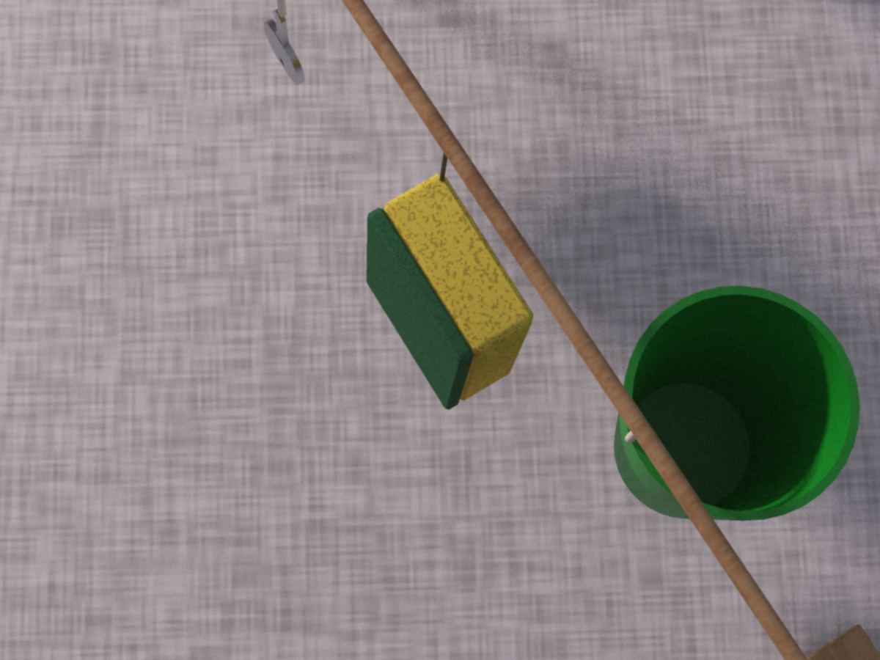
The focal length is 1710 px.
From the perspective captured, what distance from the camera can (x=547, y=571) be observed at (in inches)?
29.13

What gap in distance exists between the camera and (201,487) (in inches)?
29.18

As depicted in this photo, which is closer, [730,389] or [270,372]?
[730,389]

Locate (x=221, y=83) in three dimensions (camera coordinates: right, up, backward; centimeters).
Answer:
(-10.0, 11.3, -78.2)

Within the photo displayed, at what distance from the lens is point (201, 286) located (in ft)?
2.495

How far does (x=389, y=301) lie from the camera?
64.3cm

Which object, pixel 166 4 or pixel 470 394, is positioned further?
pixel 166 4

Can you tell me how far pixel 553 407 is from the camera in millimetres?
756

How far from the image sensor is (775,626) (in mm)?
515

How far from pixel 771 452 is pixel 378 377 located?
19.9 cm

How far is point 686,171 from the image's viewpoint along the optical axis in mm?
783

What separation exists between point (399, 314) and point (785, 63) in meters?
0.264

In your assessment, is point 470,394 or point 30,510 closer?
point 470,394

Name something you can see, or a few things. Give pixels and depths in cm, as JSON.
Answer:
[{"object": "cup", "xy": [740, 404], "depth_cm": 64.5}]

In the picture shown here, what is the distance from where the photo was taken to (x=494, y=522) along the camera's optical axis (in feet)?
2.440

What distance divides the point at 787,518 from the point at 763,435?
128mm

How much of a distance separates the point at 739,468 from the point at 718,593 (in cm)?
11.3

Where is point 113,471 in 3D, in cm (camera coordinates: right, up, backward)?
(-14.2, -6.2, -74.1)
